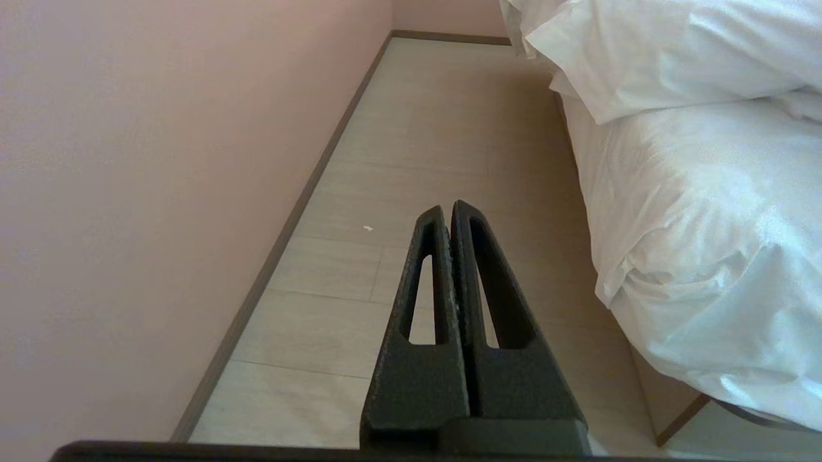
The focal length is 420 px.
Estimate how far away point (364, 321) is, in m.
0.941
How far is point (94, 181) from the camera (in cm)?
49.5
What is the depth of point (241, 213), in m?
0.857
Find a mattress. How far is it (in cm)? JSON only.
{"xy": [700, 174], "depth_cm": 46.6}
